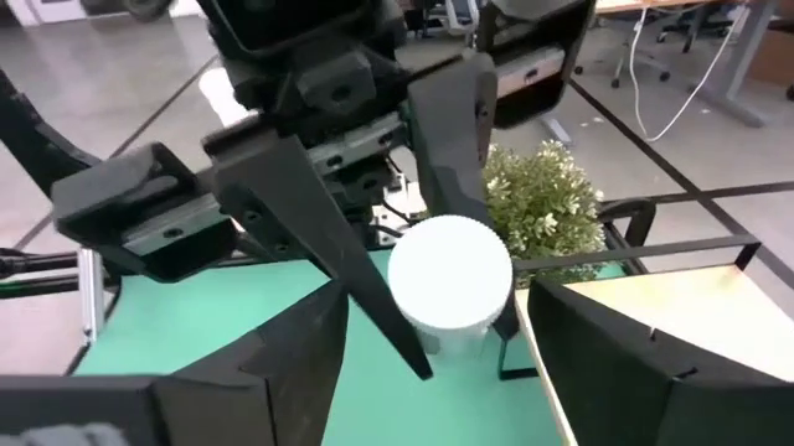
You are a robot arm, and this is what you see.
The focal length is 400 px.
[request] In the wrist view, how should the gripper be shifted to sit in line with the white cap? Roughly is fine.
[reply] right by 2 mm, up by 14 mm
